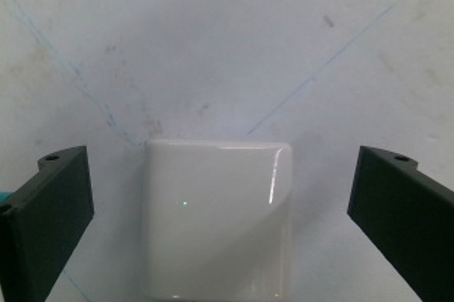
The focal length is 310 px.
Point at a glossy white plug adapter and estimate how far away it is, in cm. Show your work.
Pixel: (216, 198)
Edge pixels: (215, 301), (219, 142)
Size in the image = sqrt((219 - 215)**2 + (301 - 142)**2) = 159 px
True size ~ 5.1 cm
Distance = focal length * true size / size in the image = 310 * 5.1 / 159 = 9.9 cm
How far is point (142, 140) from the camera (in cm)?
12.2
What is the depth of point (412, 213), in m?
0.072
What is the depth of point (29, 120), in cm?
12.4
